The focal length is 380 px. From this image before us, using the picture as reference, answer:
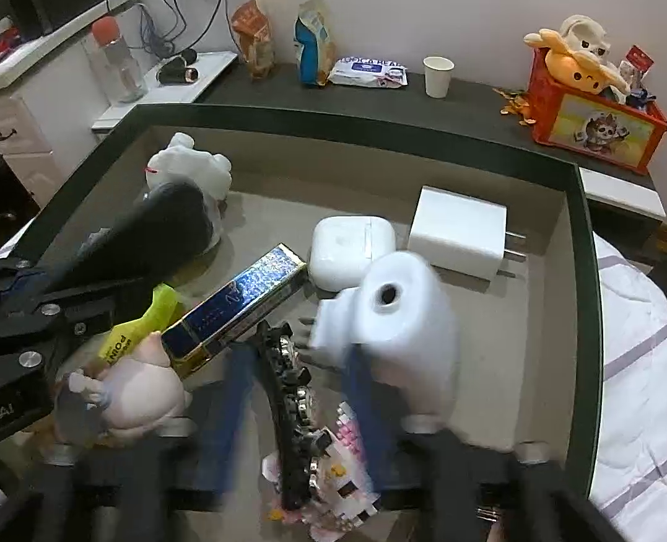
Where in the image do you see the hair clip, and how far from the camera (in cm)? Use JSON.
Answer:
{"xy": [290, 393], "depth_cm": 13.9}

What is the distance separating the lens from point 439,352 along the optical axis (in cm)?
13.6

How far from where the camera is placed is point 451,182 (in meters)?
0.20

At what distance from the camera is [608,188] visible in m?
0.66

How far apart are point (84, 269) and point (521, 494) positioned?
146mm

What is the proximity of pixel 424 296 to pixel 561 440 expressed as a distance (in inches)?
3.09

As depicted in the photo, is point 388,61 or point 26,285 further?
point 388,61

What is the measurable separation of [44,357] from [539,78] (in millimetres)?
958

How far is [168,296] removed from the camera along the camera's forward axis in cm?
17.9

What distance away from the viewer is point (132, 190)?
9.33 inches

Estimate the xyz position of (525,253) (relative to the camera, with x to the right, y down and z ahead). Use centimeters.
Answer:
(11.1, -0.9, 20.0)

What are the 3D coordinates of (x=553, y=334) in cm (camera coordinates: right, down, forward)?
(10.3, 3.0, 15.5)

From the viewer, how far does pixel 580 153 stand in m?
0.71

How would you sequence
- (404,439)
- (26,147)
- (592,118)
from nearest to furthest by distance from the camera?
(404,439) < (592,118) < (26,147)

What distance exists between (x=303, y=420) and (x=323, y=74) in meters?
0.91

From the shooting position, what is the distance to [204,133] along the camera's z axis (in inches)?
8.83

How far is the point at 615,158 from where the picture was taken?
67.9 centimetres

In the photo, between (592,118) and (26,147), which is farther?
(26,147)
